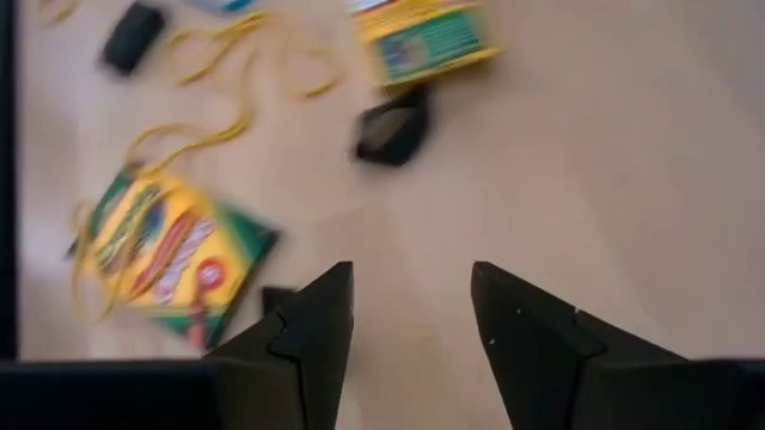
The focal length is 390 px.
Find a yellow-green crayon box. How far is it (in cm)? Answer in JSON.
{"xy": [423, 36], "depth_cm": 22.9}
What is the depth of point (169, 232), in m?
0.217
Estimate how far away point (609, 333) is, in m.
0.065
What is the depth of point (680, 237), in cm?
18.3
